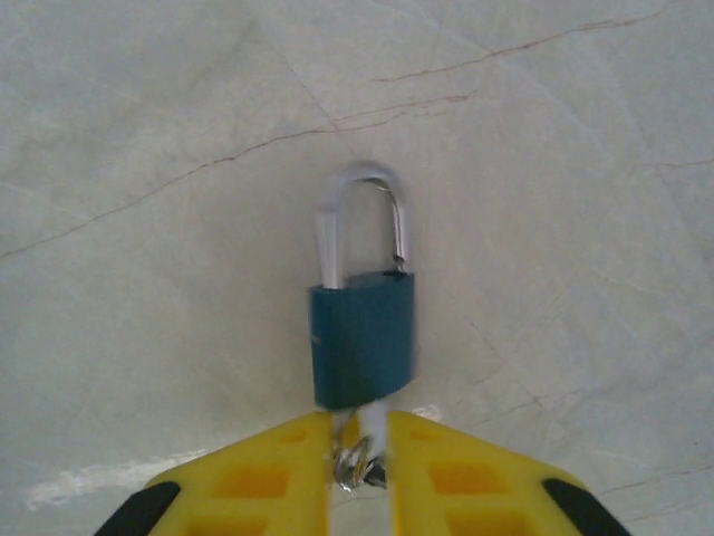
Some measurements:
How far from the camera would you say the padlock at <362, 341> is? (Unit: cm) Roughly is fine.
9cm
How far is the surface at <452, 170> from where the picture was taken? (Unit: cm) Roughly is fine.
10cm
How far into the scene is the key at <353, 467>, counting from the camera? (Unit: cm) Roughly is fine.
10cm
Using depth, how far is the padlock at <362, 341> from the key at <353, 467>? (Unit: cm) Roughly is fine.
3cm
Give me the depth of the shackle at <363, 179>. (Unit: cm) Roughly is fine.
10cm
